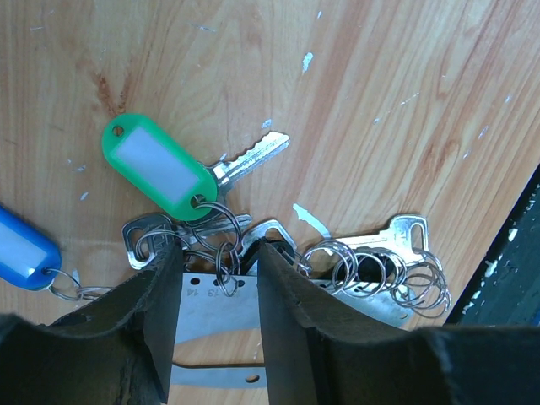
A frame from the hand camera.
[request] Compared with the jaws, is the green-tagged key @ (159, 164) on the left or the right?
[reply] left
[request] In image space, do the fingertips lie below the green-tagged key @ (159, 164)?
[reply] yes
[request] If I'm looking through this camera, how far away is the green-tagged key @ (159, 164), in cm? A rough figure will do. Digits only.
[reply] 13
